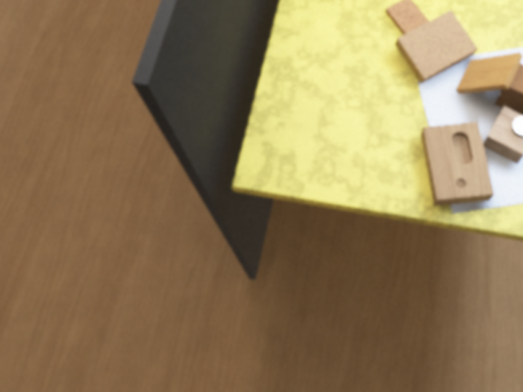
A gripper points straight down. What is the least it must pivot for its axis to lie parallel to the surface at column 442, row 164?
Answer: About 90°
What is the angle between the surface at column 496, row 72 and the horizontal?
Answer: About 48°
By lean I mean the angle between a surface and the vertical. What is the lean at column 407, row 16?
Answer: About 89°
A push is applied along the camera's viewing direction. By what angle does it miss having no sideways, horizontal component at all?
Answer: About 20°
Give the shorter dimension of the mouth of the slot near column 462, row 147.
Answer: About 3 centimeters
